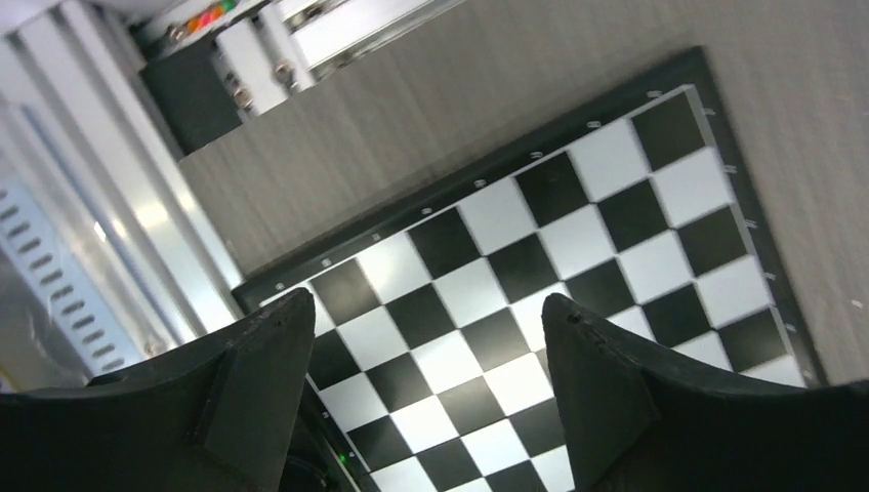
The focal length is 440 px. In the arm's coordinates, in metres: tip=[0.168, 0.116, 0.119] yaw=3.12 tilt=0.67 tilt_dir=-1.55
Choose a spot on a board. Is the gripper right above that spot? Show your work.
Board: at (605, 235)
Going straight down, the gripper lands at: (435, 246)
Error right in the image ~ 0.090 m
Error up in the image ~ 0.008 m
Image right, in the arm's axes = (cos(yaw), sin(yaw)) = (cos(3.12), sin(3.12)) = (-1.000, 0.022)
Image up, in the arm's axes = (-sin(yaw), cos(yaw)) = (-0.022, -1.000)
Move = error right * image right + error up * image up = 0.090 * (-1.000, 0.022) + 0.008 * (-0.022, -1.000) = (-0.090, -0.006) m
Goal = tip + move = (0.168, 0.116) + (-0.090, -0.006) = (0.078, 0.110) m
Distance to move = sqrt((-0.090)**2 + (-0.006)**2) = 0.090 m
Lined up (within 0.02 m)? 0.090 >= 0.02, so no
